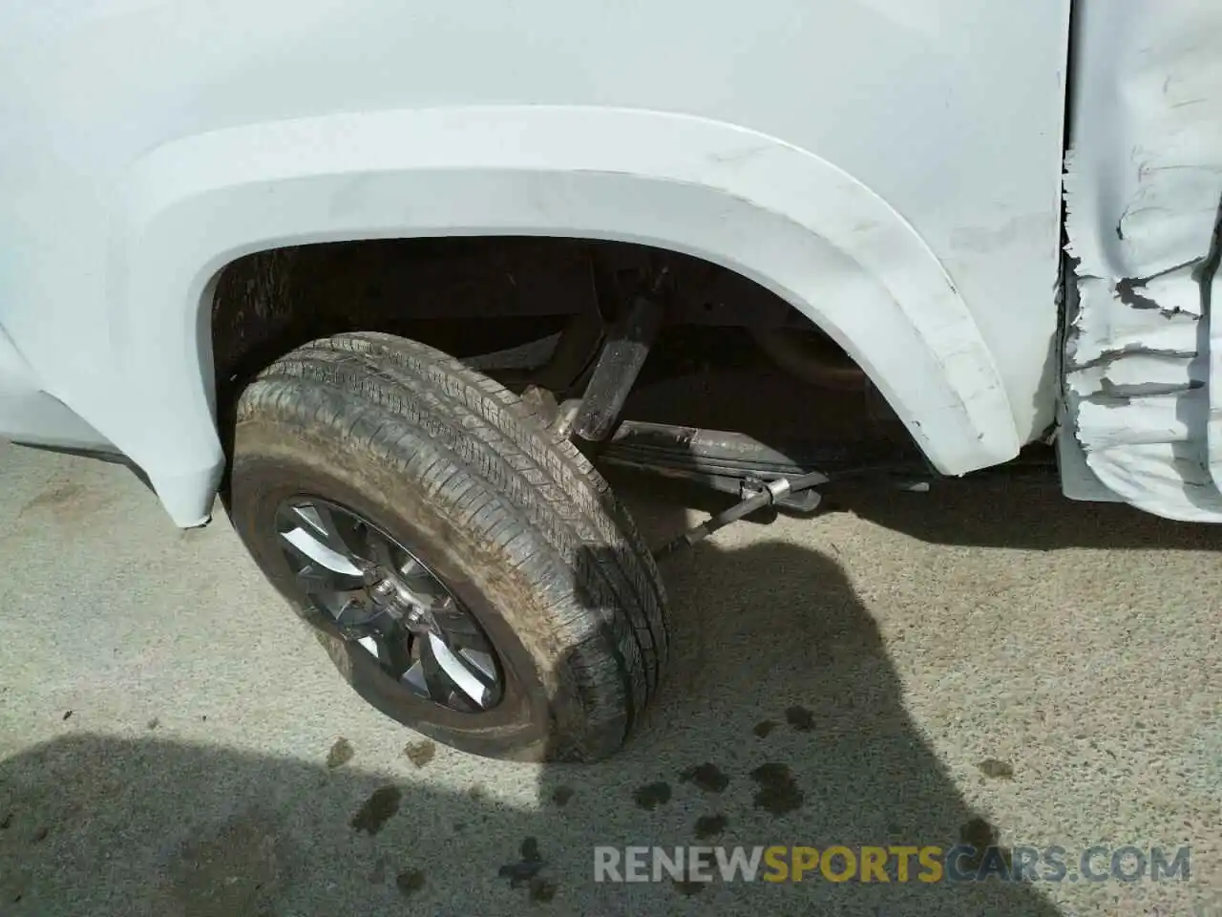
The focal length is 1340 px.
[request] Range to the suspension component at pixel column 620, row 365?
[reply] Approximately 2071mm.
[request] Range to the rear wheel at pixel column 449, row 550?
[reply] Approximately 2014mm.
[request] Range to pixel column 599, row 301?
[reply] Approximately 2192mm.
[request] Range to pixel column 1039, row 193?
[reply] Approximately 1597mm.
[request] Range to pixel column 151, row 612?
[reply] Approximately 2782mm.
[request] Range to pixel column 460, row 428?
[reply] Approximately 1995mm.
